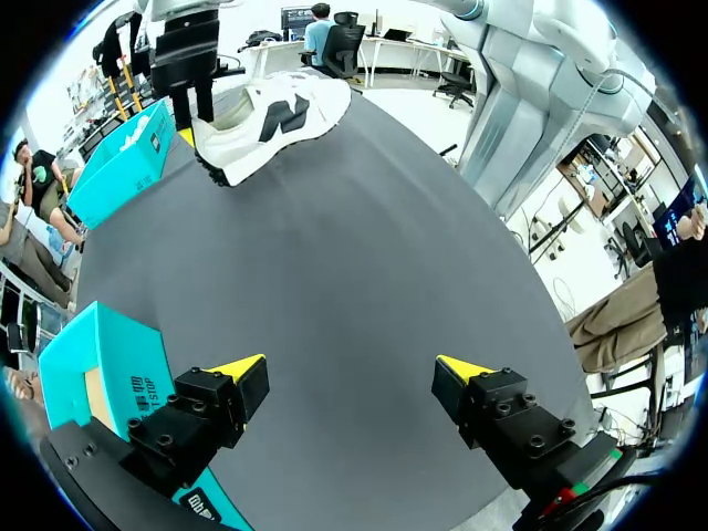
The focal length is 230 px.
Q: camera to the sneaker at (271,115) distance pls
A: approx. 10 in
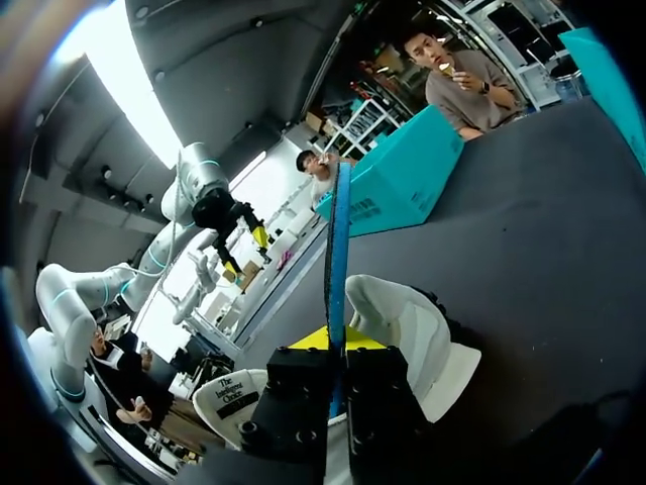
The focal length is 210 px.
Q: camera to the spot at (458,111) distance pls
A: approx. 32 in
